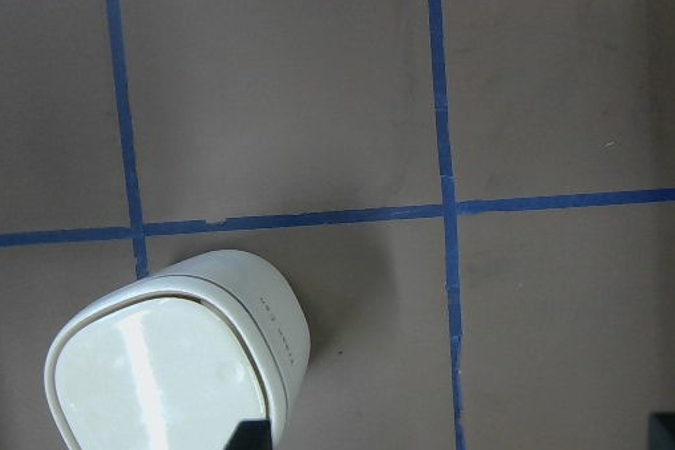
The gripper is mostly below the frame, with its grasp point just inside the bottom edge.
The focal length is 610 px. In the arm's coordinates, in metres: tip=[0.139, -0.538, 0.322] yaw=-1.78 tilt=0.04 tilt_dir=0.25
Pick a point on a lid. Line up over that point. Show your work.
Lid: at (156, 380)
Going straight down, the gripper lands at: (436, 259)
Gap right in the picture ≈ -0.164 m
Gap up in the picture ≈ -0.048 m
Picture right, in the arm's axes = (cos(yaw), sin(yaw)) = (cos(-1.78), sin(-1.78)) = (-0.208, -0.978)
Picture up, in the arm's axes = (-sin(yaw), cos(yaw)) = (0.978, -0.208)
Move = gap right × picture right + gap up × picture up = -0.164 × (-0.208, -0.978) + (-0.048) × (0.978, -0.208) = (-0.013, 0.170) m
Goal = tip + move = (0.139, -0.538) + (-0.013, 0.170) = (0.126, -0.368) m
Distance to move = √((-0.013)² + 0.170²) = 0.170 m
Lined up already (within 0.02 m)? 0.170 ≥ 0.02, so no
